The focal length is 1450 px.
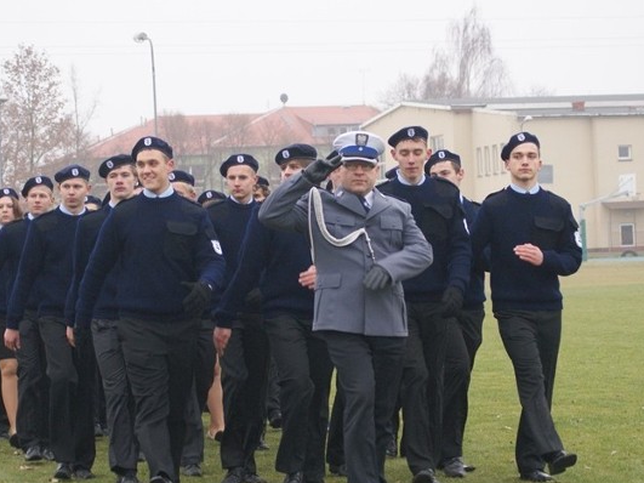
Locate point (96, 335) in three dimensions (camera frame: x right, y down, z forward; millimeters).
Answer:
(-1592, 664, 10239)

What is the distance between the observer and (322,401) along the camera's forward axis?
989 cm

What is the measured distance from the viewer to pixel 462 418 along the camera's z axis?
10838mm

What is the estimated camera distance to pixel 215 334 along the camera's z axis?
10233mm

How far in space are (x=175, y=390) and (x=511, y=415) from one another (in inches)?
209

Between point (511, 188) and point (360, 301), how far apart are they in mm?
1997

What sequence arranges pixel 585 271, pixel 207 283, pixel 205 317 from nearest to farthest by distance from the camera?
pixel 207 283, pixel 205 317, pixel 585 271

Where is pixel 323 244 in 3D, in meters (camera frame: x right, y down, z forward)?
(0.01, 0.02, 9.23)

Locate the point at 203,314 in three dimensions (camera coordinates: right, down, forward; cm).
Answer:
(-90, 56, 1101)

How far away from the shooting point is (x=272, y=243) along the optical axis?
10.2m

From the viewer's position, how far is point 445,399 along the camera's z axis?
1082 cm

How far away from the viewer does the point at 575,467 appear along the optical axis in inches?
417

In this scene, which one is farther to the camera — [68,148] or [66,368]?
[68,148]

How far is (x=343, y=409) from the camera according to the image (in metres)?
9.73

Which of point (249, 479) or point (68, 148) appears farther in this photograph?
point (68, 148)

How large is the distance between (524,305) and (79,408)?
3507 mm

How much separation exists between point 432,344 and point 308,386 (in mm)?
1178

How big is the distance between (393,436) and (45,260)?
3.16 m

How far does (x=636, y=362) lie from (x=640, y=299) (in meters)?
17.1

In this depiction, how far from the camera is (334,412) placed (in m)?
10.9

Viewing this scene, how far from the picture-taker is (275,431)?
569 inches

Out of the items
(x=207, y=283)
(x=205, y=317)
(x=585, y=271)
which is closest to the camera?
(x=207, y=283)

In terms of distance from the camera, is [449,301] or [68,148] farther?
[68,148]
